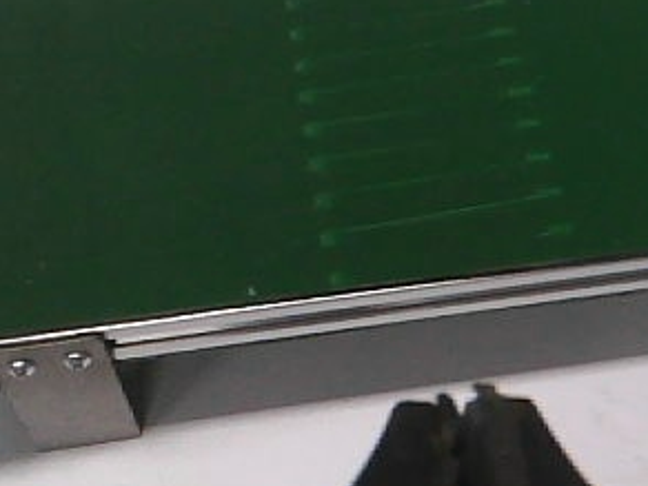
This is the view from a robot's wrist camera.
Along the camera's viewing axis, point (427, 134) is 36.5 cm out.
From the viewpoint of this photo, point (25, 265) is 34.3 cm away.
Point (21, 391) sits 34.7 cm from the camera.
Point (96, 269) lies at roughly 34.1 cm from the camera.
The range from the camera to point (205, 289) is 33.6 cm.
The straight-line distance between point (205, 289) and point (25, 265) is 5.5 cm.
